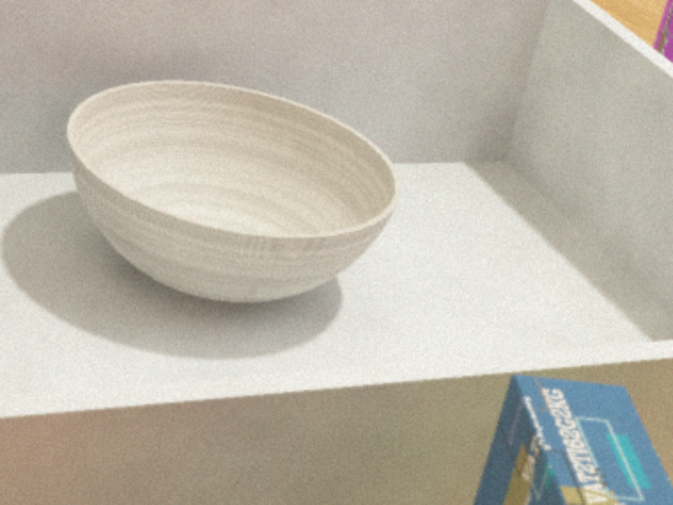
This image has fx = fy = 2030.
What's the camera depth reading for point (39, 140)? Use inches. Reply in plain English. Maybe 43.4 inches.
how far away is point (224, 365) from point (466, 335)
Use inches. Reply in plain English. Just about 5.7 inches.
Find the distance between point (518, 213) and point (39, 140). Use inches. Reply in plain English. Best guess: 11.2 inches.
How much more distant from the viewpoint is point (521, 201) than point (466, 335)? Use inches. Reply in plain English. Looks like 6.4 inches.
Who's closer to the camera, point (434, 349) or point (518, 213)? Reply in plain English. Point (434, 349), it seems.
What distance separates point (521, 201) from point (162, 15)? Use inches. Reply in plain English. Best guess: 10.0 inches.
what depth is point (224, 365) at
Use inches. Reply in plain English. About 38.4 inches from the camera.
